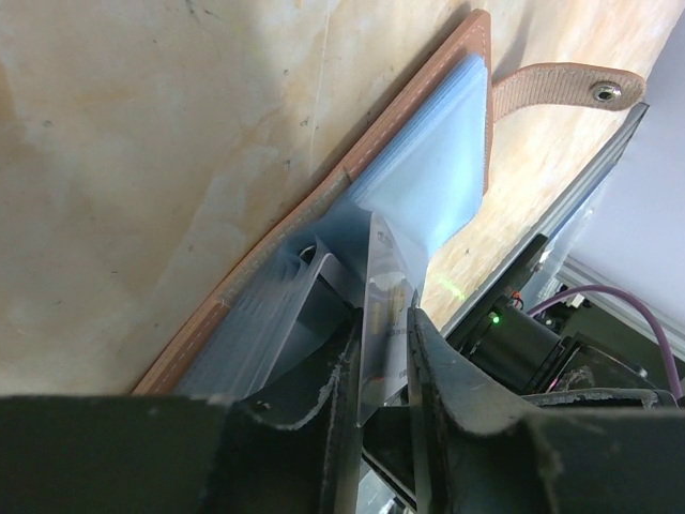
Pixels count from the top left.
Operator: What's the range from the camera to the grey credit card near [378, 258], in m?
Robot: 0.125 m
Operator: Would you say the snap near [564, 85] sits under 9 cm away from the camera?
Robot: no
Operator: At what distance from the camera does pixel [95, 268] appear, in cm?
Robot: 8.4 cm
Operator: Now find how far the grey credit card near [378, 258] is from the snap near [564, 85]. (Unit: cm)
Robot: 9.8 cm
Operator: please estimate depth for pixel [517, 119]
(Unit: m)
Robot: 0.199 m
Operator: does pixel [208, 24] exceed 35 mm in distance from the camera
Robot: yes
